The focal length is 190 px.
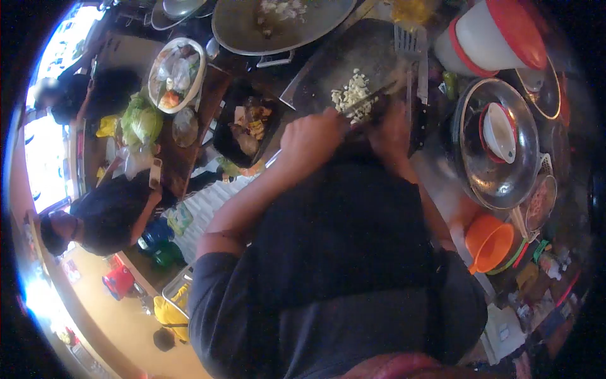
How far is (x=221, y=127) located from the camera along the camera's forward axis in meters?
1.00

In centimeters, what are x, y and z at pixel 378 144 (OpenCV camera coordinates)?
(14.3, -9.5, 36.9)

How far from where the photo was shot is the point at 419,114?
0.35m

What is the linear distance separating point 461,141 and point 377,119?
19.1 cm

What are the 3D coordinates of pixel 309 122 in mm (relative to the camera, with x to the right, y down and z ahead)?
(2, -104, 281)

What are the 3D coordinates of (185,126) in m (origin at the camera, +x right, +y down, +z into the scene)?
(-0.536, -0.285, 0.696)

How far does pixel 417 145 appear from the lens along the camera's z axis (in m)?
0.37

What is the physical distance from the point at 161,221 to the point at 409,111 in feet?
7.53

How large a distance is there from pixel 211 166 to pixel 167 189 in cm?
74.8

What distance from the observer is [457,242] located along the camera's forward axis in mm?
484

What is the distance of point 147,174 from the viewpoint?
30.62 inches

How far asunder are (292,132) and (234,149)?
834 millimetres

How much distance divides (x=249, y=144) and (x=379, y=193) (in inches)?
32.90

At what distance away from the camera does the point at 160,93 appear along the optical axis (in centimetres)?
52.8

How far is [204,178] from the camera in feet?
5.12

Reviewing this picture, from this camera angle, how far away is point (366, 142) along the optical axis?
0.37 metres

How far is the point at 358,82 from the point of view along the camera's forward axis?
14.27 inches

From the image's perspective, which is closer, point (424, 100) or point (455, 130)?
point (455, 130)

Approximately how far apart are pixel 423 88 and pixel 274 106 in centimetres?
79.3
